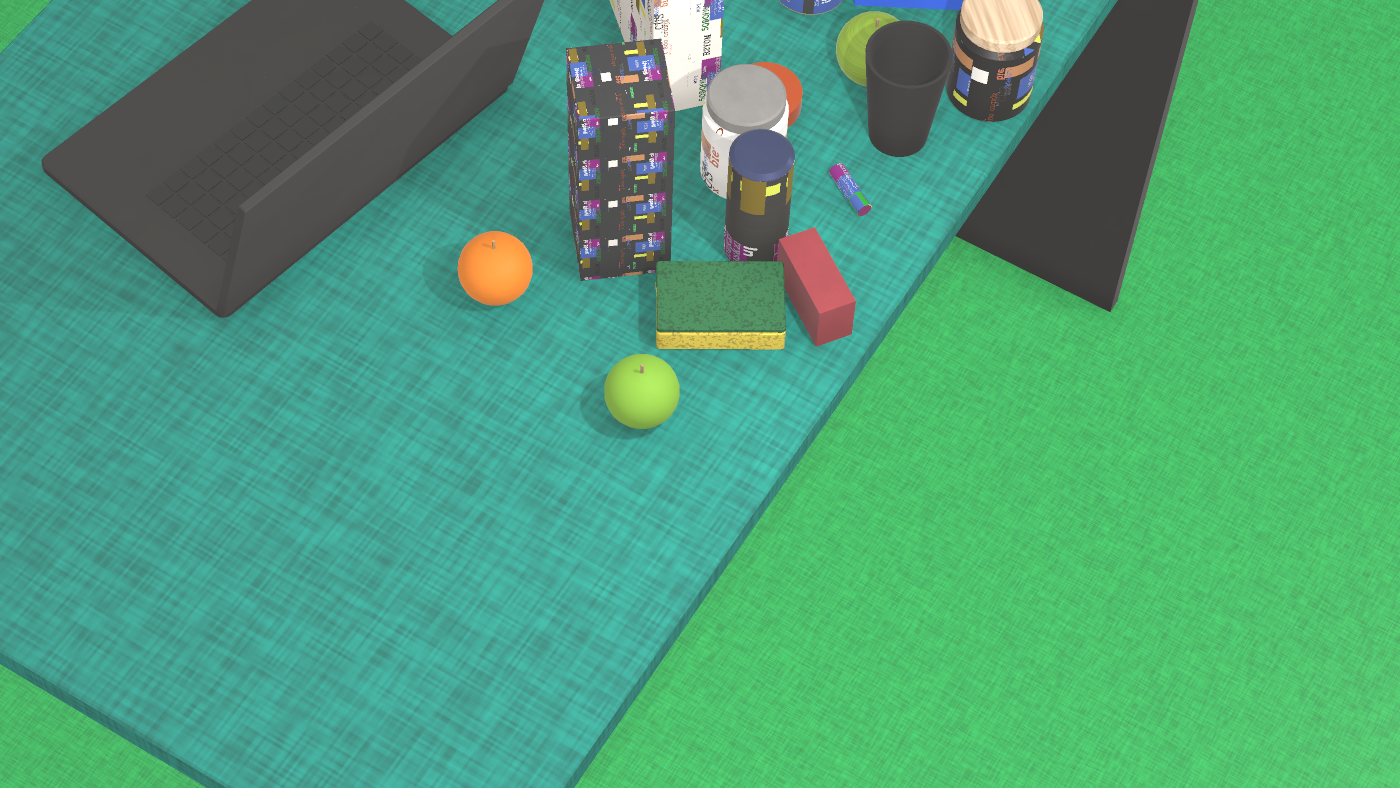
From the viewpoint of this photo, the box near (620, 157) is 2.19 m away.
From the viewpoint of this photo, the can near (758, 195) is 2.24 m away.
From the viewpoint of this photo, the battery near (850, 189) is 2.37 m away.
From the viewpoint of this photo, the jar near (737, 114) is 2.29 m away.
From the viewpoint of this photo, the surface at (131, 229) is 2.33 m away.
From the viewpoint of this photo, the surface at (461, 355) is 2.28 m away.
Along the camera's viewing axis, the surface at (645, 426) is 2.23 m out.
